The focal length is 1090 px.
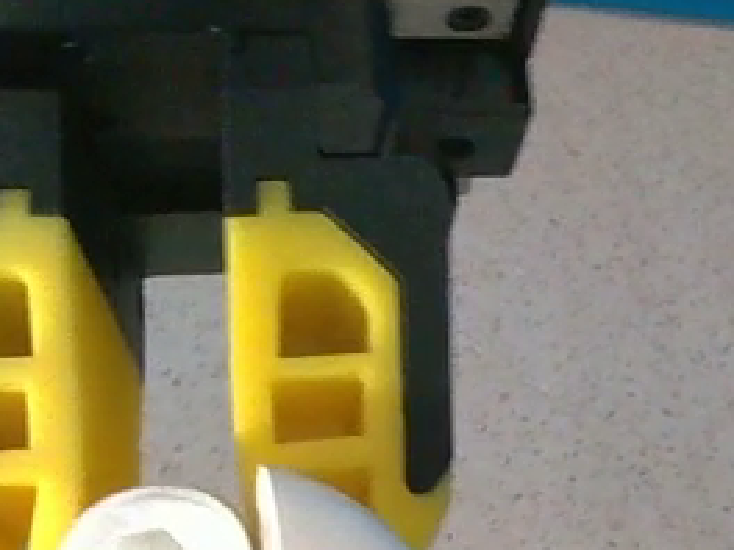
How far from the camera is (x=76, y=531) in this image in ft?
0.381

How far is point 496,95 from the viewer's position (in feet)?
0.493

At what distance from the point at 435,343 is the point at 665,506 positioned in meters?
0.358

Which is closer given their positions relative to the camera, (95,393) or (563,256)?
(95,393)

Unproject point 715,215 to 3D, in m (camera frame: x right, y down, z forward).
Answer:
(0.190, -0.033, 0.578)

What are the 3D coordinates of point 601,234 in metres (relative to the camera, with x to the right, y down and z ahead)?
(0.122, -0.021, 0.561)

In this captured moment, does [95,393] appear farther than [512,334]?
No

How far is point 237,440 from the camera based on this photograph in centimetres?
12.7

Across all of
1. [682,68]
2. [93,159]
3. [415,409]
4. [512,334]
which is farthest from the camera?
[682,68]

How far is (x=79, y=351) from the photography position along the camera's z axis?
12.7 centimetres

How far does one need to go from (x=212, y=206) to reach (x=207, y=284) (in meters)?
0.358

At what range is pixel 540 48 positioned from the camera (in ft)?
2.183

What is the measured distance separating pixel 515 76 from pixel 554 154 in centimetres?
45.8

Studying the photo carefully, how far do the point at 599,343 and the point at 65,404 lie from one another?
1.357 feet

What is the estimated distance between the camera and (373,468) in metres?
0.126

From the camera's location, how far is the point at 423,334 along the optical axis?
5.03 inches

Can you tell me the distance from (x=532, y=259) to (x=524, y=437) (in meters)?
0.109

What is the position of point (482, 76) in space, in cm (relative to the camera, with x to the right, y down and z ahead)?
(1.6, -2.7, 15.1)

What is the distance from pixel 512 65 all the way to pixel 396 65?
0.078 ft

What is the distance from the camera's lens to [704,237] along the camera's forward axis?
56.6 cm

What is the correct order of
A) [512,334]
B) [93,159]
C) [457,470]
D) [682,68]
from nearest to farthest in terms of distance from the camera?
[93,159] → [457,470] → [512,334] → [682,68]

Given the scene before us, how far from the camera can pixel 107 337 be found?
0.451ft

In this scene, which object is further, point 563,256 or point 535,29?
point 563,256
